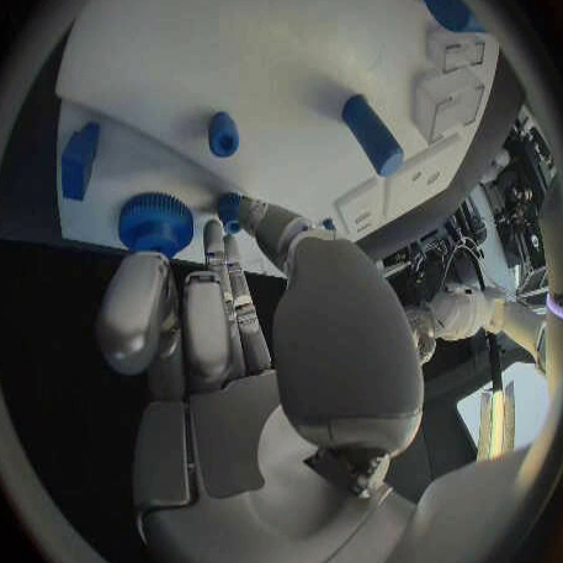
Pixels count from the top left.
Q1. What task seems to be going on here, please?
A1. Picking up a small part

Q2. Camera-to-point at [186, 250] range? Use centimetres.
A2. 15.7

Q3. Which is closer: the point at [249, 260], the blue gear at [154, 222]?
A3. blue gear at [154, 222]

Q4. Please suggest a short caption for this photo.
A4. Robotic hand among blue parts

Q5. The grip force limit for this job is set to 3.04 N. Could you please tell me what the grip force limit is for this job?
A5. The grip force limit is 3.04 N.

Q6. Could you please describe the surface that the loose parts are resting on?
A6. The parts are resting on a smooth white or light grey surface.

